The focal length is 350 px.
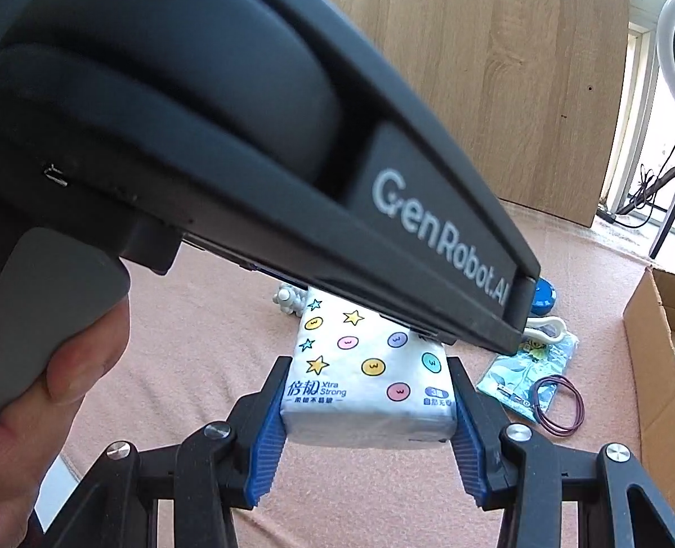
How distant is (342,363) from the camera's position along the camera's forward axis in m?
0.100

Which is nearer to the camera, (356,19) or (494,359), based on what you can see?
(494,359)

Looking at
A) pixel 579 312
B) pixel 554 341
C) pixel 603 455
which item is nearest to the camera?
pixel 603 455

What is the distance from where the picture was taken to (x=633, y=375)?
0.707 ft

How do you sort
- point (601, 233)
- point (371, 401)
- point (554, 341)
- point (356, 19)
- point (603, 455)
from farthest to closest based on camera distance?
point (356, 19), point (601, 233), point (554, 341), point (371, 401), point (603, 455)

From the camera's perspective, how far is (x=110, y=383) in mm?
237

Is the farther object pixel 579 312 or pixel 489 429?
pixel 579 312

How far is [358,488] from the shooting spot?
17.9cm

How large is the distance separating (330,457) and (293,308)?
12.1 cm

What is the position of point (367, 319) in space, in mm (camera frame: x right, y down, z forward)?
(10, 15, 111)

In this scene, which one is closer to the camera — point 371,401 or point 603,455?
point 603,455

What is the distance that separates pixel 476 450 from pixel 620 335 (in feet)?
1.005

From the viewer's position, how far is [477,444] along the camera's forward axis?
7.2 centimetres

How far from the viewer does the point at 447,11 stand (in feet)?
1.329

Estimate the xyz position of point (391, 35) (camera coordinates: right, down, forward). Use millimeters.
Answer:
(81, -392, 468)

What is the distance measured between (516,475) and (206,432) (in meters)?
0.076

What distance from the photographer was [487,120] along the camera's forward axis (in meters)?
0.450

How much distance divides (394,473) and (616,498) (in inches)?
6.43

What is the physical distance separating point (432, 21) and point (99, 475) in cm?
61.0

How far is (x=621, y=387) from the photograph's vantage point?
0.210 meters

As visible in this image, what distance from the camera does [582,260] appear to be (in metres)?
0.355

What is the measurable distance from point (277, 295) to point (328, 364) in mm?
180

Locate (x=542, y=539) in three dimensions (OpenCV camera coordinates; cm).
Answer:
(3.5, 4.8, 4.0)
